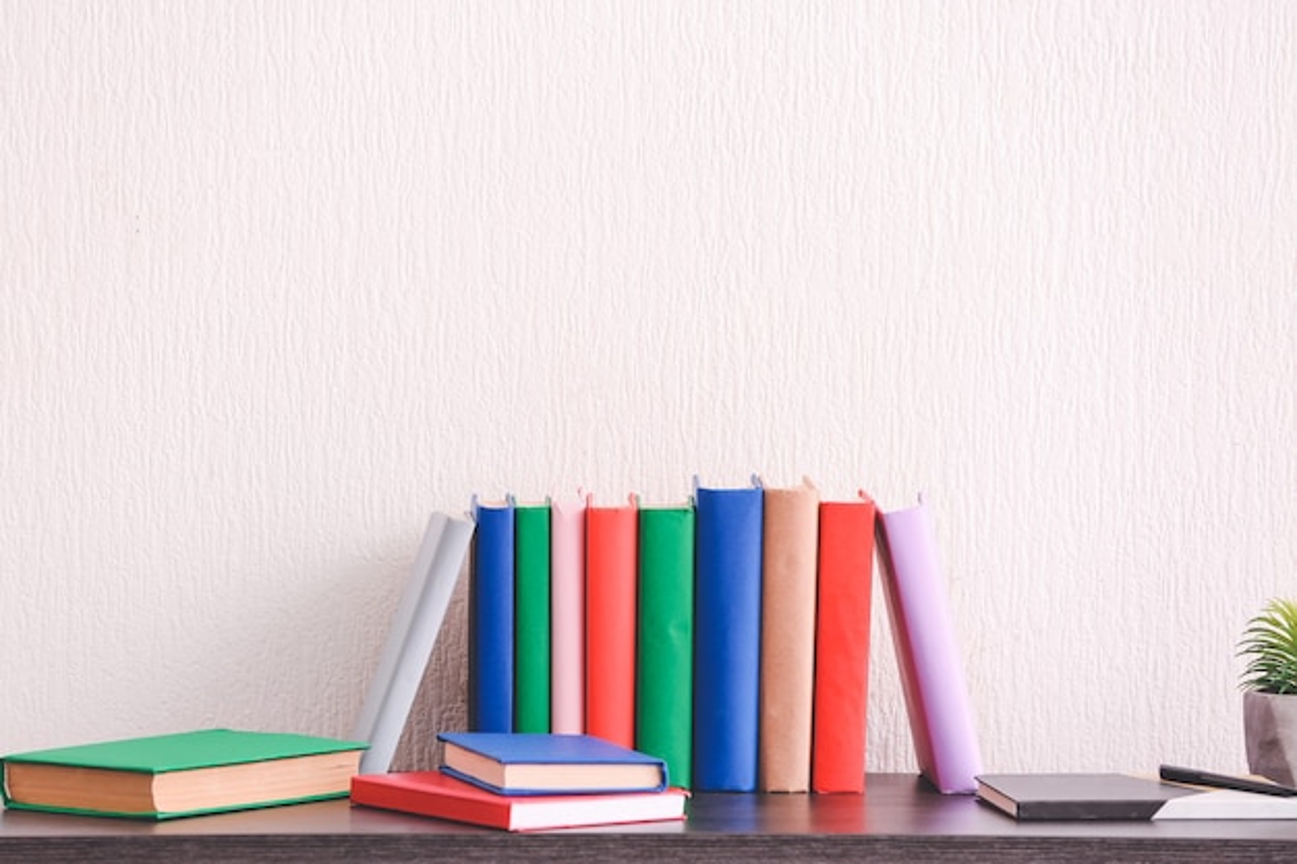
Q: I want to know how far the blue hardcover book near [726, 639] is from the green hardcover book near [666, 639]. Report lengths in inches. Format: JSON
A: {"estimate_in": 1.7}
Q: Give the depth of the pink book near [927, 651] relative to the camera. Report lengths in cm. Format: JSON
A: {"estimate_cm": 160.9}
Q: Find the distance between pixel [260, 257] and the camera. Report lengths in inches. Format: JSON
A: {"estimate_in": 69.4}
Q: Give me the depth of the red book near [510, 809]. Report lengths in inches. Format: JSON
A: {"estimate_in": 56.5}
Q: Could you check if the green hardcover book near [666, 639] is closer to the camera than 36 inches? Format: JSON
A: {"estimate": false}
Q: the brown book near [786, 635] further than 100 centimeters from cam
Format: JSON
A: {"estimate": true}
